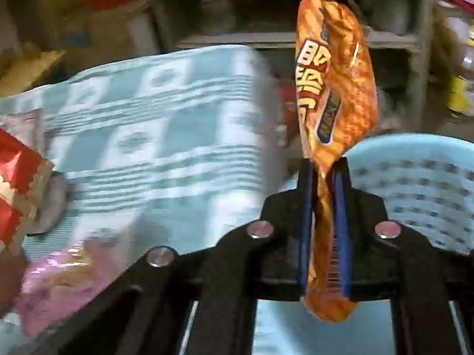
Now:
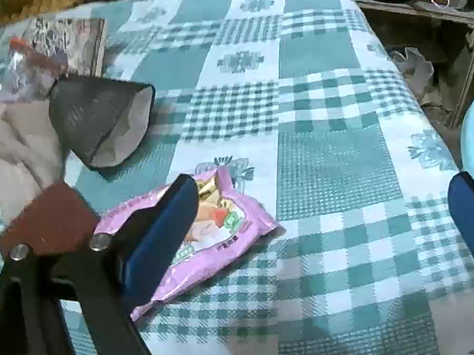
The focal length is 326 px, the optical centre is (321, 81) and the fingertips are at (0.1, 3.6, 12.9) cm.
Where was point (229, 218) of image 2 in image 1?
[94, 273]
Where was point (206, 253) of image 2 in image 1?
[73, 298]
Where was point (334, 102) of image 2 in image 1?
[186, 181]
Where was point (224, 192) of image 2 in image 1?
[93, 255]
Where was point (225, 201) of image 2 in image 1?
[93, 261]
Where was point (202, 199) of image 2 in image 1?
[81, 259]
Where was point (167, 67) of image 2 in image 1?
[85, 149]
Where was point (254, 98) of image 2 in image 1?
[134, 178]
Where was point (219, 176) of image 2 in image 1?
[91, 244]
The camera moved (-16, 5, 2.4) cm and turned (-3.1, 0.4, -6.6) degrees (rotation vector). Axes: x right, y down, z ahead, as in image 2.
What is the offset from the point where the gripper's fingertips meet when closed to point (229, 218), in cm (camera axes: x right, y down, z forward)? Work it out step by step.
Same point in image 1: (94, 273)
Lens distortion: too large to triangulate
Estimated depth ≈ 17.3 cm
Right of the camera ≈ -5.4 cm
Down from the camera ≈ 8.0 cm
Offset = (right, down, depth) - fingertips = (-5.4, 8.0, 17.3) - (0.1, 3.6, 12.9) = (-5.5, 4.4, 4.4) cm
Between the fingers? no
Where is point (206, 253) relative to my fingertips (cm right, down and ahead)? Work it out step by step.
Same point in image 1: (73, 298)
Lens distortion: too large to triangulate
Estimated depth ≈ 15.0 cm
Right of the camera ≈ -6.2 cm
Down from the camera ≈ 9.3 cm
Offset = (right, down, depth) - fingertips = (-6.2, 9.3, 15.0) - (0.1, 3.6, 12.9) = (-6.3, 5.7, 2.1) cm
Between the fingers? no
